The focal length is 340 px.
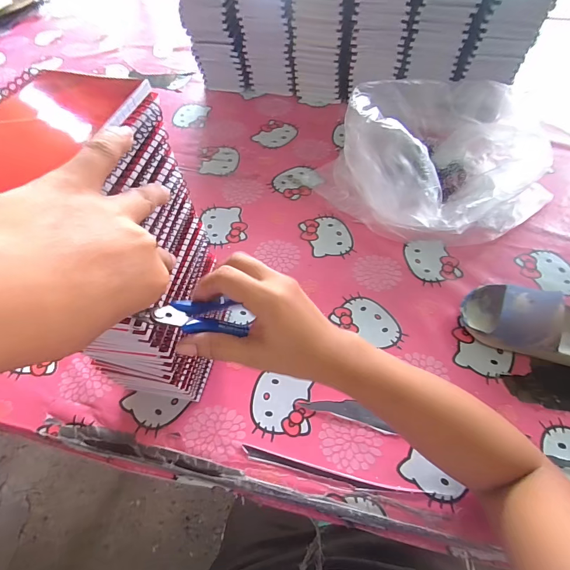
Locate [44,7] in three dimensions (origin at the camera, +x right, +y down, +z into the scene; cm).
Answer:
(-65.7, -75.4, 104.4)

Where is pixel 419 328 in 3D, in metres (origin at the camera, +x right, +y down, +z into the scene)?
(0.176, 0.059, 0.434)

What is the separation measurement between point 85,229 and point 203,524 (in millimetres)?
1172

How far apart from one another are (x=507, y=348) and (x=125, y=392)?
470 millimetres

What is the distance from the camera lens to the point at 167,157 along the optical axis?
271mm

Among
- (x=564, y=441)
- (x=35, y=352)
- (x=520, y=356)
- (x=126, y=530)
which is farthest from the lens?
(x=126, y=530)

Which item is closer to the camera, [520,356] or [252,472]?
[252,472]

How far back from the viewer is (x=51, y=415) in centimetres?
39.1

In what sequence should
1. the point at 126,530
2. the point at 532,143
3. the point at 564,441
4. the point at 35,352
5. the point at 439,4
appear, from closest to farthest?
the point at 35,352, the point at 564,441, the point at 532,143, the point at 439,4, the point at 126,530

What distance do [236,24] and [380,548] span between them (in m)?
0.877

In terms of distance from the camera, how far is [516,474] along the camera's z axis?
249 millimetres

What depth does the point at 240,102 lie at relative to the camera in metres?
0.751

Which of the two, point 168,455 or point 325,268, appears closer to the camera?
point 168,455

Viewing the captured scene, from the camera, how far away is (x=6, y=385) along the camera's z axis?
0.416 meters

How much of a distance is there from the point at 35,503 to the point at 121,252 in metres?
1.395

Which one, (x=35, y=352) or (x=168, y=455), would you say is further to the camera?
(x=168, y=455)

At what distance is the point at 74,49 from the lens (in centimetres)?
91.7

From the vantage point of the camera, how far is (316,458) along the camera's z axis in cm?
34.8

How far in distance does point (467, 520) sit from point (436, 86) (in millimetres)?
577

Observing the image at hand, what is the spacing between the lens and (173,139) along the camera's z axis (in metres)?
0.680

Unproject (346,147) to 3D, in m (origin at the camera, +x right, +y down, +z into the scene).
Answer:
(0.099, -0.215, 0.561)

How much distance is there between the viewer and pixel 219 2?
639mm

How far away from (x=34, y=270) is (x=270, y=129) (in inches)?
24.73
